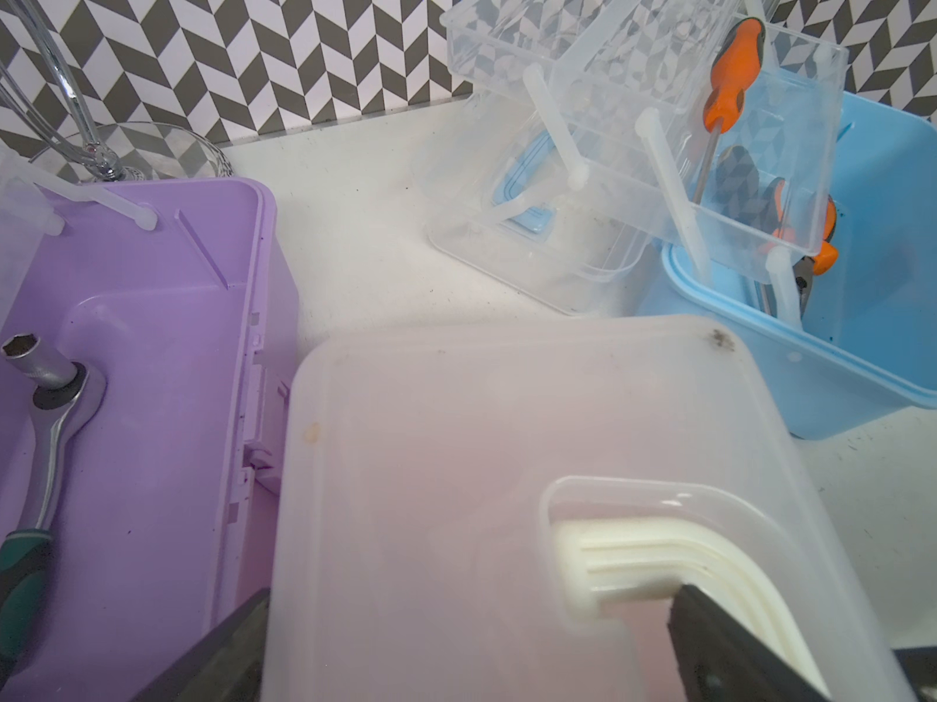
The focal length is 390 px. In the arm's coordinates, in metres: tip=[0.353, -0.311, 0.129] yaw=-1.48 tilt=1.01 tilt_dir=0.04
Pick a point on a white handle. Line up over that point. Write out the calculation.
White handle: at (653, 547)
Spot straight below the gripper: (429, 603)
Offset right in the image ≈ 0.048 m
Offset up in the image ≈ 0.008 m
Image right, in the arm's axes = (cos(yaw), sin(yaw)) = (cos(-1.48), sin(-1.48)) = (0.091, -0.996)
Image up, in the arm's axes = (-sin(yaw), cos(yaw)) = (0.996, 0.091)
Move = offset right × image right + offset up × image up = 0.048 × (0.091, -0.996) + 0.008 × (0.996, 0.091) = (0.012, -0.047) m
Goal = tip + move = (0.353, -0.311) + (0.012, -0.047) = (0.365, -0.358) m
Length of the move = √(0.012² + (-0.047)²) = 0.049 m
Lined up before the move (within 0.02 m)? 0.049 ≥ 0.02, so no
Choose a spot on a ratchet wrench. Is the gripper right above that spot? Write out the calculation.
Ratchet wrench: at (47, 412)
Spot straight below the gripper: (429, 603)
Offset right in the image ≈ -0.211 m
Offset up in the image ≈ 0.085 m
Image right, in the arm's axes = (cos(yaw), sin(yaw)) = (cos(-1.48), sin(-1.48)) = (0.091, -0.996)
Image up, in the arm's axes = (-sin(yaw), cos(yaw)) = (0.996, 0.091)
Move = offset right × image right + offset up × image up = -0.211 × (0.091, -0.996) + 0.085 × (0.996, 0.091) = (0.065, 0.218) m
Goal = tip + move = (0.353, -0.311) + (0.065, 0.218) = (0.418, -0.093) m
Length of the move = √(0.065² + 0.218²) = 0.227 m
Lined up (within 0.02 m)? 0.227 ≥ 0.02, so no
